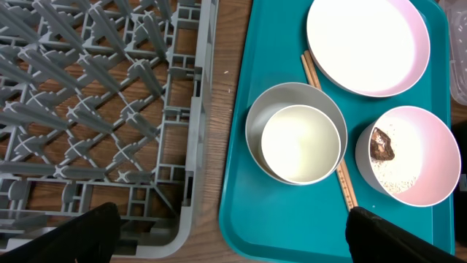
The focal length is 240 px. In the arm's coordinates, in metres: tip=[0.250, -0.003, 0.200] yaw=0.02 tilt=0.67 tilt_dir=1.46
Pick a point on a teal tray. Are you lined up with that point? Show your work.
Teal tray: at (282, 219)
Where the gripper would land if lowered vertically: (215, 193)
Error right in the picture ≈ 0.084 m
Error up in the picture ≈ -0.031 m
Picture right, in the arm's axes = (cos(yaw), sin(yaw)) = (cos(0.02), sin(0.02)) = (1.000, 0.020)
Picture up, in the arm's axes = (-sin(yaw), cos(yaw)) = (-0.020, 1.000)
Move = error right × picture right + error up × picture up = 0.084 × (1.000, 0.020) + (-0.031) × (-0.020, 1.000) = (0.085, -0.029) m
Target = tip + move = (0.250, -0.003) + (0.085, -0.029) = (0.335, -0.032) m
Length of the move = √(0.085² + (-0.029)²) = 0.090 m
Lined up (within 0.02 m)? 0.090 ≥ 0.02, so no
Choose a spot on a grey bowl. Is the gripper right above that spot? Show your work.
Grey bowl: at (290, 93)
Where the gripper would land if lowered vertically: (215, 193)
Error right in the picture ≈ 0.086 m
Error up in the picture ≈ 0.119 m
Picture right, in the arm's axes = (cos(yaw), sin(yaw)) = (cos(0.02), sin(0.02)) = (1.000, 0.020)
Picture up, in the arm's axes = (-sin(yaw), cos(yaw)) = (-0.020, 1.000)
Move = error right × picture right + error up × picture up = 0.086 × (1.000, 0.020) + 0.119 × (-0.020, 1.000) = (0.084, 0.121) m
Target = tip + move = (0.250, -0.003) + (0.084, 0.121) = (0.334, 0.118) m
Length of the move = √(0.084² + 0.121²) = 0.147 m
Lined up (within 0.02 m)? 0.147 ≥ 0.02, so no
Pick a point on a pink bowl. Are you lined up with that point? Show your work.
Pink bowl: at (432, 189)
Where the gripper would land if lowered vertically: (215, 193)
Error right in the picture ≈ 0.267 m
Error up in the picture ≈ 0.008 m
Picture right, in the arm's axes = (cos(yaw), sin(yaw)) = (cos(0.02), sin(0.02)) = (1.000, 0.020)
Picture up, in the arm's axes = (-sin(yaw), cos(yaw)) = (-0.020, 1.000)
Move = error right × picture right + error up × picture up = 0.267 × (1.000, 0.020) + 0.008 × (-0.020, 1.000) = (0.267, 0.013) m
Target = tip + move = (0.250, -0.003) + (0.267, 0.013) = (0.517, 0.010) m
Length of the move = √(0.267² + 0.013²) = 0.267 m
Lined up (within 0.02 m)? 0.267 ≥ 0.02, so no
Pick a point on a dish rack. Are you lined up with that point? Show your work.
Dish rack: at (70, 39)
Where the gripper would land if lowered vertically: (215, 193)
Error right in the picture ≈ -0.176 m
Error up in the picture ≈ 0.174 m
Picture right, in the arm's axes = (cos(yaw), sin(yaw)) = (cos(0.02), sin(0.02)) = (1.000, 0.020)
Picture up, in the arm's axes = (-sin(yaw), cos(yaw)) = (-0.020, 1.000)
Move = error right × picture right + error up × picture up = -0.176 × (1.000, 0.020) + 0.174 × (-0.020, 1.000) = (-0.179, 0.170) m
Target = tip + move = (0.250, -0.003) + (-0.179, 0.170) = (0.071, 0.167) m
Length of the move = √((-0.179)² + 0.170²) = 0.247 m
Lined up (within 0.02 m)? 0.247 ≥ 0.02, so no
